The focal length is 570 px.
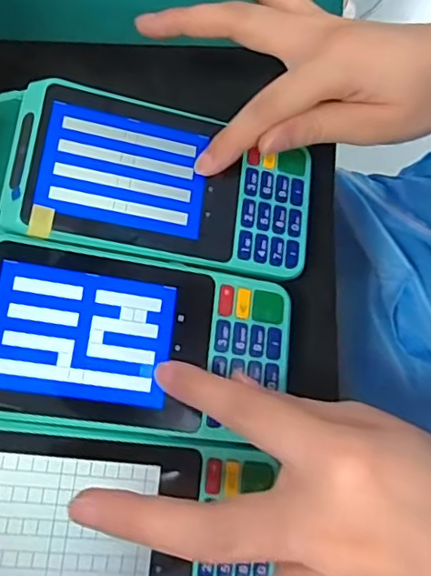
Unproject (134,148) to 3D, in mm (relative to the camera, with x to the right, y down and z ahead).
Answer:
(-40, -67, 263)

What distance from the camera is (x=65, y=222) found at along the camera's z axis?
24.9 centimetres

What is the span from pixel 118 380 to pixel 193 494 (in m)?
0.056

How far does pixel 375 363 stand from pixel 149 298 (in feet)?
0.838

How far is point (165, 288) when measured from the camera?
26.5 centimetres

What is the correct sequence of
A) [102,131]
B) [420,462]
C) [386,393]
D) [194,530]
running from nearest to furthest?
1. [194,530]
2. [420,462]
3. [102,131]
4. [386,393]

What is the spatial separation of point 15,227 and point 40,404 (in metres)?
0.075

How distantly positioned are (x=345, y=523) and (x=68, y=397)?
11.3cm

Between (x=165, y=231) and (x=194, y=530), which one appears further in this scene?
(x=165, y=231)

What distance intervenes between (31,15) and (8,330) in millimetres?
220

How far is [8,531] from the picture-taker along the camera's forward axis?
0.774 feet

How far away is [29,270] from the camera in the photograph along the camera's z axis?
0.244 meters

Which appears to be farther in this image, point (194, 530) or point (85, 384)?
point (85, 384)

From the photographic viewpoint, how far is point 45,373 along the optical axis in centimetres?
24.4

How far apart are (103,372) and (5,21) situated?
0.237 metres

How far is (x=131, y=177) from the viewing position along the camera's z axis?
0.262 m

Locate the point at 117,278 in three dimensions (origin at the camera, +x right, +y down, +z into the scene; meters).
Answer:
(-0.045, -0.005, 0.258)

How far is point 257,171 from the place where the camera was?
0.934ft

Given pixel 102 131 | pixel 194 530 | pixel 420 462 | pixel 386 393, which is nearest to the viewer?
pixel 194 530

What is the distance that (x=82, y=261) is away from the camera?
0.252 metres

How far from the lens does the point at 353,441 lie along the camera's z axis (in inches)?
8.76

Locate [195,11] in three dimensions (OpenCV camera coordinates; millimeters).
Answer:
(-10, -131, 253)

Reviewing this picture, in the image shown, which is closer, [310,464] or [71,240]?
[310,464]
